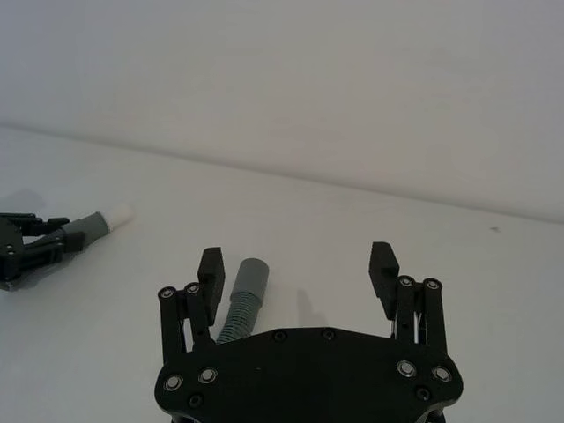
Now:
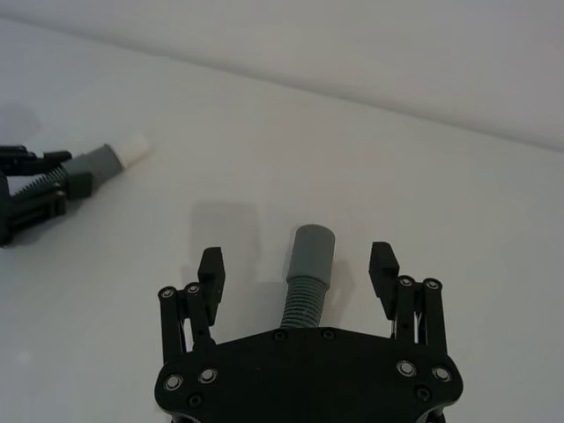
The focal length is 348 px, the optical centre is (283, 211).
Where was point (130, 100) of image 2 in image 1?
[118, 181]
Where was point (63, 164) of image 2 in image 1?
[62, 226]
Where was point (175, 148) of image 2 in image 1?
[153, 215]
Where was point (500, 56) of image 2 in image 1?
[390, 140]
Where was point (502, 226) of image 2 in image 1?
[407, 260]
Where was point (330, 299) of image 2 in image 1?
[271, 319]
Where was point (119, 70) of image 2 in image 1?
[110, 161]
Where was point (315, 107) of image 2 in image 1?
[265, 182]
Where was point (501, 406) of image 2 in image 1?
hidden
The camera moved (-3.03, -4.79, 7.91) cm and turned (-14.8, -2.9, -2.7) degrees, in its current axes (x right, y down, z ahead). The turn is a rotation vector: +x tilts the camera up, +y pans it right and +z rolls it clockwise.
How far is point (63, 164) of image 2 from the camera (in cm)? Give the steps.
Match in image 1: (62, 226)
Lens distortion: small
With the camera's turn undone = (62, 226) rotated by (14.8, 2.9, 2.7) degrees = (82, 126)
Parallax in y = 126 - 164 = -38 px
Pixels from centre = 126 - 211 = -85 px
Depth = (focal length * move down - pixels from centre * move ahead) / parallax = (348 * (-4.79) - (-85) * 7.91) / (-38) = (-1666.92 - (-672.35)) / (-38) = -994.57 / (-38) = 26.2 cm
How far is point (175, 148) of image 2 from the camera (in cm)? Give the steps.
Match in image 1: (153, 215)
Lens distortion: small
With the camera's turn undone = (153, 215) rotated by (14.8, 2.9, 2.7) degrees = (171, 118)
Parallax in y = 118 - 148 = -30 px
Pixels from centre = 118 - 211 = -93 px
Depth = (focal length * move down - pixels from centre * move ahead) / parallax = (348 * (-4.79) - (-93) * 7.91) / (-30) = (-1666.92 - (-735.63)) / (-30) = -931.29 / (-30) = 31.0 cm
